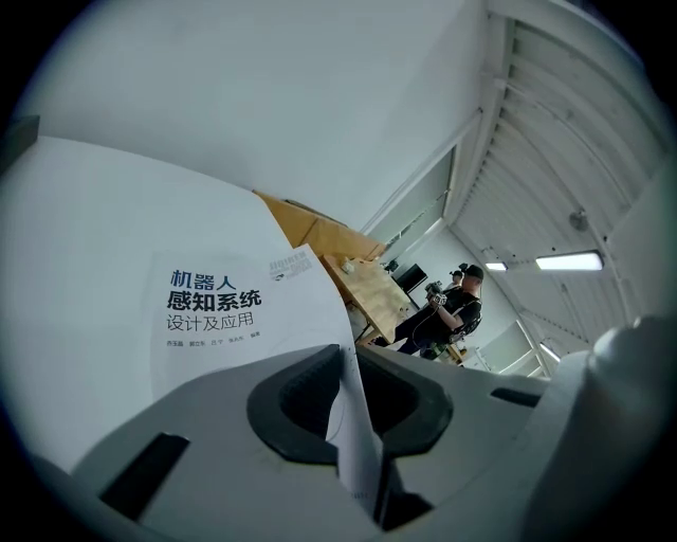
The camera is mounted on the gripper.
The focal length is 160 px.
(1) please estimate depth for the spot at column 217, row 204
Measure in millimeters.
Solution: Roughly 264 mm
(2) Give the depth of the spot at column 248, row 137 relative to the camera. Measure in millimeters.
Solution: Roughly 382 mm
(3) What depth does the camera see the spot at column 258, row 205 at (millimeters)?
Solution: Roughly 382 mm
(4) How far does the spot at column 367, row 151 sit from the spot at column 373, row 285 (millimeters)?
Solution: Roughly 1141 mm
(5) Tell me which of the spot at column 367, row 151 and the spot at column 373, row 285 is more distant from the lens.
Solution: The spot at column 373, row 285
(6) depth of the spot at column 458, row 172
Measure in millimeters.
Solution: Roughly 1925 mm
